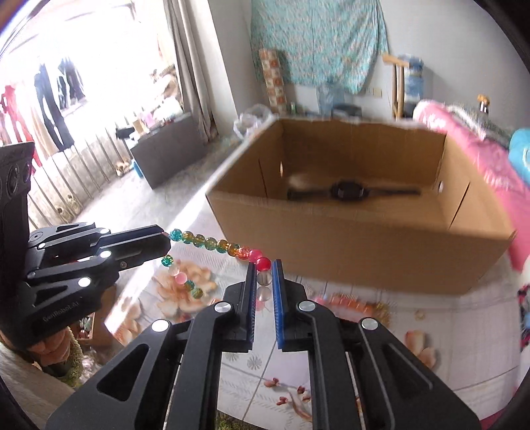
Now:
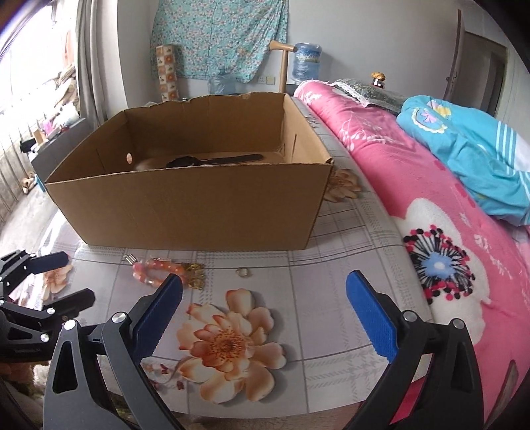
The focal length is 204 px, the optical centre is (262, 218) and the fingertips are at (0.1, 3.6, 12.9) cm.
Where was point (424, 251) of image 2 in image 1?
out of view
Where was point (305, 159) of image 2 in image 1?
[484, 217]
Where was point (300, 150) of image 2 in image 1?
[476, 202]
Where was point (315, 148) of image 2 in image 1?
[498, 208]
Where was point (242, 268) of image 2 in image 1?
[419, 311]
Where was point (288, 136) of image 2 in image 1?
[451, 177]
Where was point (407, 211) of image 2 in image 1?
[524, 265]
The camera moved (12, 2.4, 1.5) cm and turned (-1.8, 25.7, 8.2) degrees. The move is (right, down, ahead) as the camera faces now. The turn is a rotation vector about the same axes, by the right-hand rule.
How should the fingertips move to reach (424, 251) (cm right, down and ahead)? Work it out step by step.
Same point in image 1: out of view, so can't triangulate
Depth by eye: about 19.7 cm
Right of the camera: about 20.6 cm
Down from the camera: about 4.2 cm
From the fingertips = (right, down, depth) - fingertips = (20.6, 4.2, 19.7) - (0.1, 3.6, 12.9) = (20.5, 0.6, 6.8) cm
Between the fingers? no
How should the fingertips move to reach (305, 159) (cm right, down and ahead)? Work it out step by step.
Same point in image 1: (484, 217)
Lens distortion: too large to triangulate
Depth by eye: about 19.7 cm
Right of the camera: about 4.4 cm
Down from the camera: about -5.9 cm
From the fingertips = (right, down, depth) - fingertips = (4.4, -5.9, 19.7) - (0.1, 3.6, 12.9) = (4.3, -9.5, 6.8) cm
Between the fingers? no
